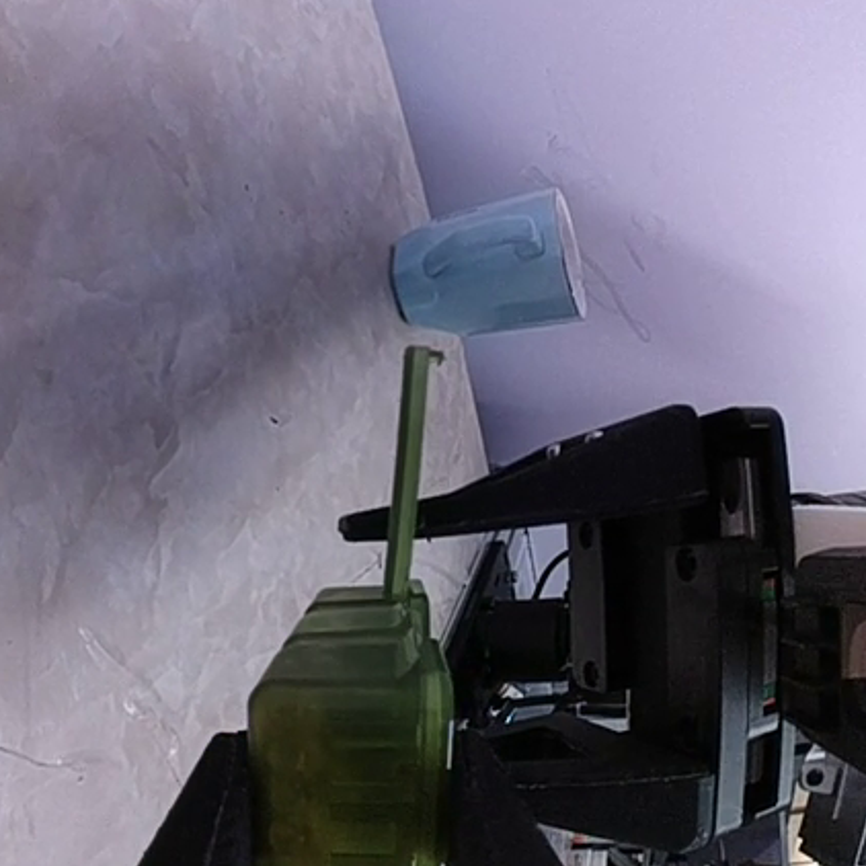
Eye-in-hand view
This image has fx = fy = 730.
- Moving your eyes downward from the top of the picture, which do you hit first: the mug or the strip?
= the mug
- Would it be a mistake to describe the mug as being to the left of the strip in this photo?
= yes
- If the mug is going to bump into the strip by moving sideways, it has to move which way in the picture, left or right?
= left
